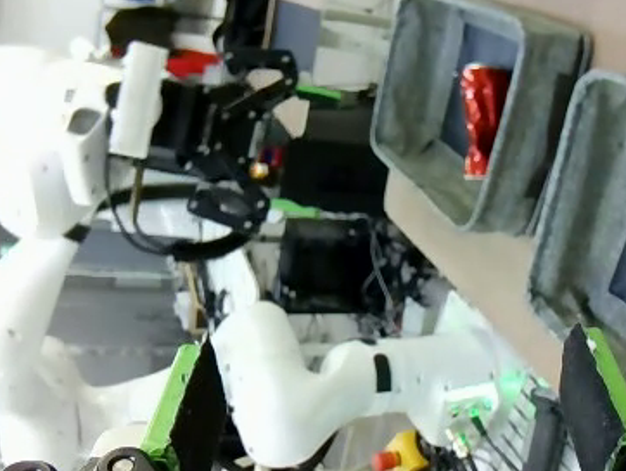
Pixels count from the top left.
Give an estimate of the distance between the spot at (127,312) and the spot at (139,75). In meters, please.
4.851 meters or so.
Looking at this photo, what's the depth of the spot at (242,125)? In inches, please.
19.6 inches from the camera.
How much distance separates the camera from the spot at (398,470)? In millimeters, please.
Close to 1106 millimeters.
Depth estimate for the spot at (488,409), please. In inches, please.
About 35.8 inches.
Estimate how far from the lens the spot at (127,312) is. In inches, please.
Depth: 196.6 inches.
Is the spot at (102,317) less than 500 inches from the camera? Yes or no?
Yes.
